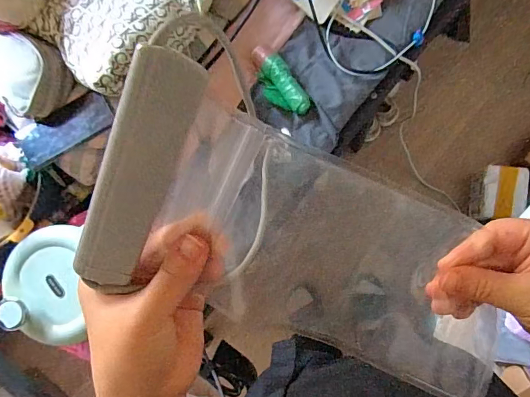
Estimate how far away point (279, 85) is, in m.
0.735
